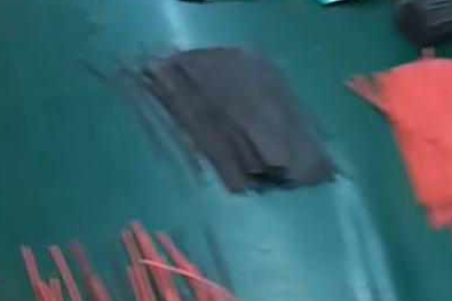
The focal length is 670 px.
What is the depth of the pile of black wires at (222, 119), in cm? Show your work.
Endpoints: (186, 50), (303, 188)
Physical size ≈ 12.3 cm
Size in the image = √((303 - 186)² + (188 - 50)²) = 181 px
Distance = focal length × physical size / size in the image = 670 × 12.3 / 181 = 45.5 cm
